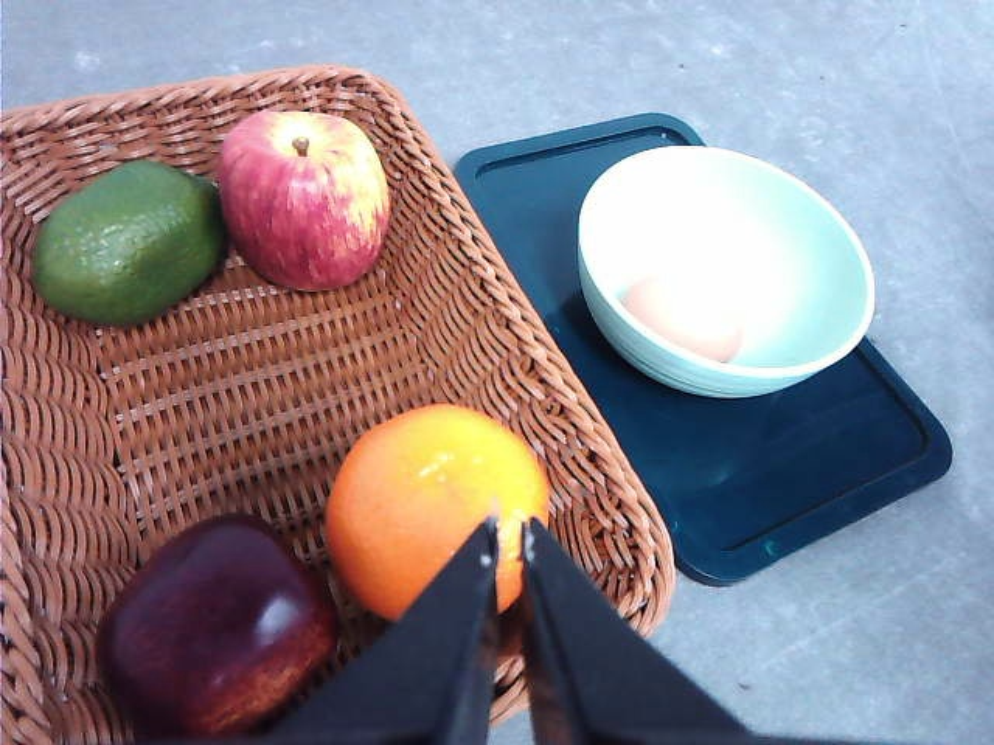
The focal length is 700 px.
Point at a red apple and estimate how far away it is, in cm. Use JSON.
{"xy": [302, 179], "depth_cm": 28.1}
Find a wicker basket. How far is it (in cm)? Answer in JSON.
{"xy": [229, 404], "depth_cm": 29.9}
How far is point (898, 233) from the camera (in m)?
0.444
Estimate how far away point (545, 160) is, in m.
0.426
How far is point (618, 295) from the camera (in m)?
0.372
